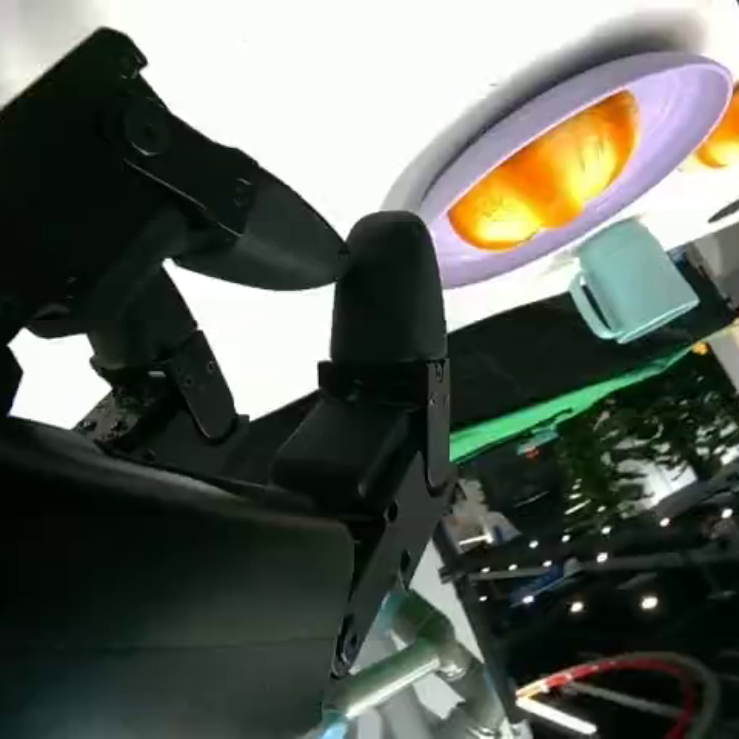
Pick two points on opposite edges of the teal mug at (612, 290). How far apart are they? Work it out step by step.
Real size: about 9.4 cm
Edges: (579, 312), (669, 256)
Size in the image = sqrt((669 - 579)^2 + (312 - 256)^2) = 106 px
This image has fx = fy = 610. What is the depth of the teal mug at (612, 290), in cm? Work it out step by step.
Distance = focal length * real size / size in the image = 610 * 9.4 / 106 = 54.1 cm
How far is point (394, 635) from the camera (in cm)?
142.7
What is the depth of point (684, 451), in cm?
401.5
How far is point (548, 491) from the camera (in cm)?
308.9
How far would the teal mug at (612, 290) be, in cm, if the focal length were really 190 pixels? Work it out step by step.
Distance = focal length * real size / size in the image = 190 * 9.4 / 106 = 16.8 cm
